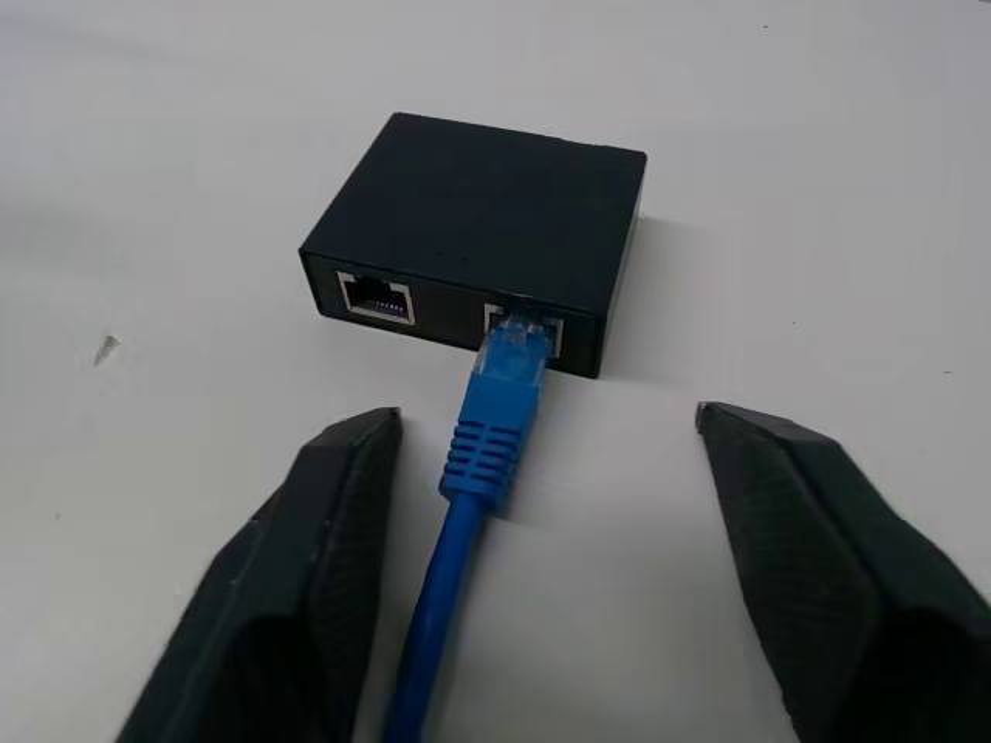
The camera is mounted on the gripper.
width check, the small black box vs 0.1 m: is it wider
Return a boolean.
false

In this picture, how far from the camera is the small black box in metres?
0.110 m

